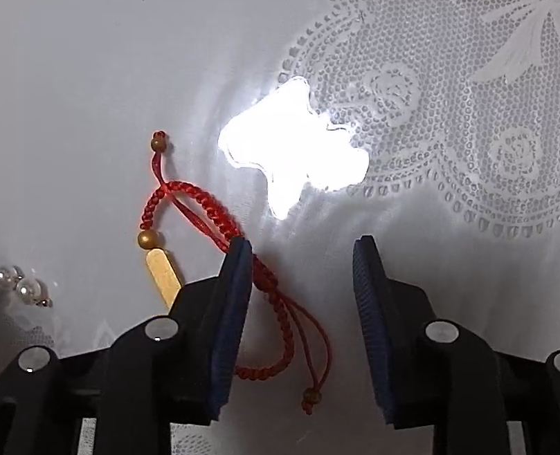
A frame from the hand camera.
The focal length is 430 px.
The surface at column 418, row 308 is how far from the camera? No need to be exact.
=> 4 in.
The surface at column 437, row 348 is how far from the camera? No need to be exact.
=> 3 in.
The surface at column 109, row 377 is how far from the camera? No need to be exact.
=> 3 in.
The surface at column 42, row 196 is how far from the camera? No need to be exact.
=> 6 in.
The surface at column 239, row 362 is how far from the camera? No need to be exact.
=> 6 in.
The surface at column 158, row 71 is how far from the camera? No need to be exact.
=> 6 in.
